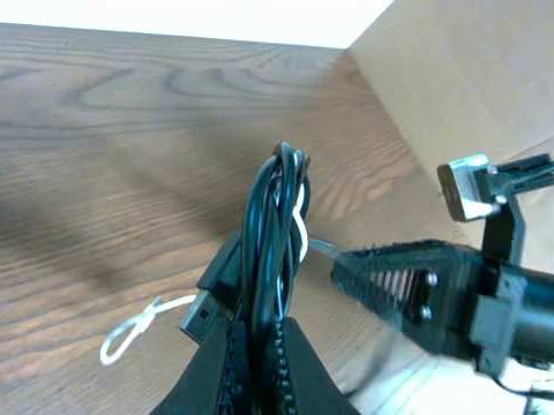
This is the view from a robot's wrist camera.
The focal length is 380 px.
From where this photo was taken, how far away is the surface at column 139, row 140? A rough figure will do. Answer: About 42 cm
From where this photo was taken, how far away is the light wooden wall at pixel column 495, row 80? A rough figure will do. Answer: About 74 cm
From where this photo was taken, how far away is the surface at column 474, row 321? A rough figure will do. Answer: About 22 cm
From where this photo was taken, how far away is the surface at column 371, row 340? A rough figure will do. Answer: About 52 cm
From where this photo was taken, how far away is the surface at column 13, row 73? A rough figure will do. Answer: About 36 cm
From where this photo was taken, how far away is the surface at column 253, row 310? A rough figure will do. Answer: About 9 cm
